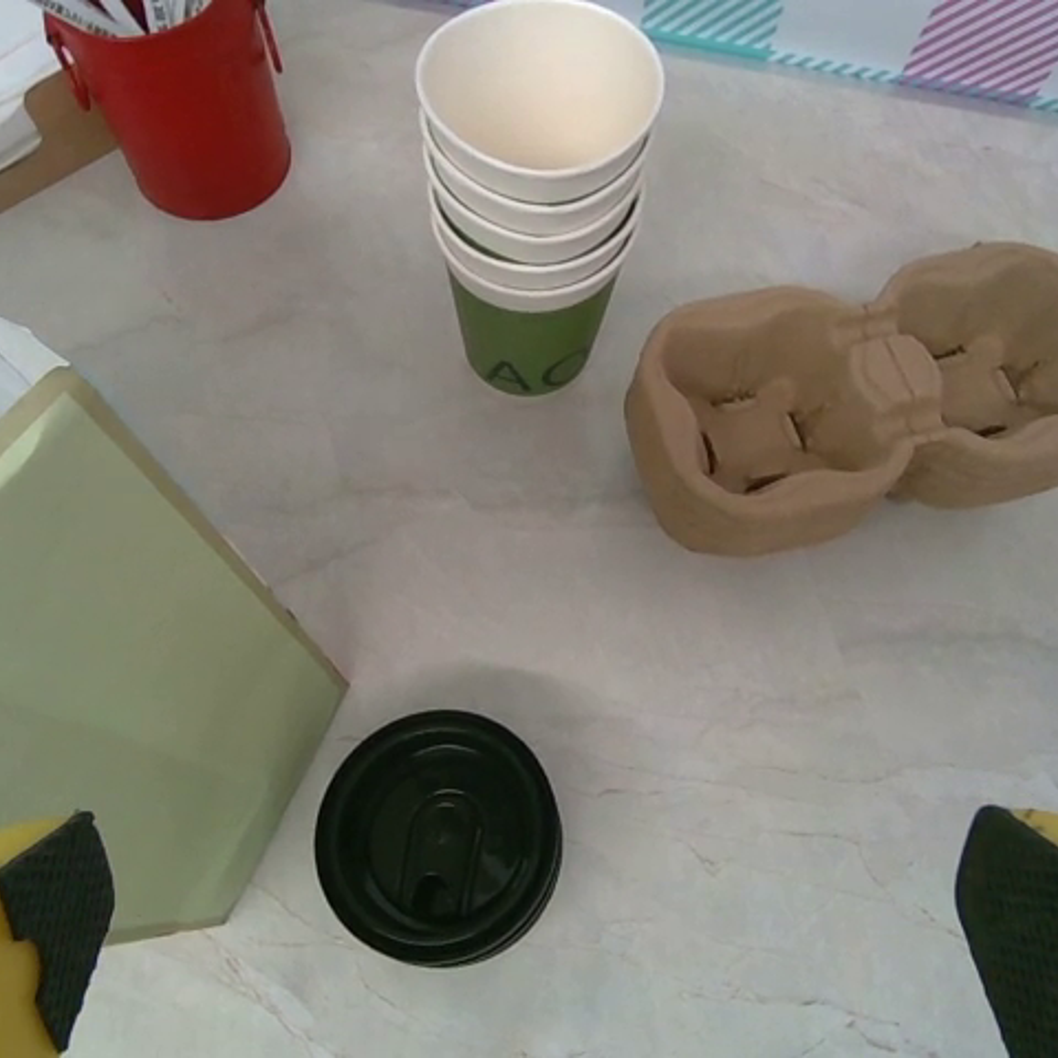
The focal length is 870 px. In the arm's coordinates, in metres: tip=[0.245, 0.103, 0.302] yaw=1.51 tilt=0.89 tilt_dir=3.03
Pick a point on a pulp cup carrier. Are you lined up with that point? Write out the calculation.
Pulp cup carrier: at (884, 386)
Going straight down, the gripper lands at: (493, 906)
Error right in the image ≈ 0.160 m
Error up in the image ≈ 0.196 m
Image right, in the arm's axes = (cos(yaw), sin(yaw)) = (cos(1.51), sin(1.51)) = (0.061, 0.998)
Image up, in the arm's axes = (-sin(yaw), cos(yaw)) = (-0.998, 0.061)
Move = error right × image right + error up × image up = 0.160 × (0.061, 0.998) + 0.196 × (-0.998, 0.061) = (-0.186, 0.172) m
Goal = tip + move = (0.245, 0.103) + (-0.186, 0.172) = (0.059, 0.275) m
Length of the move = √((-0.186)² + 0.172²) = 0.253 m
Lined up (within 0.02 m)? 0.253 ≥ 0.02, so no
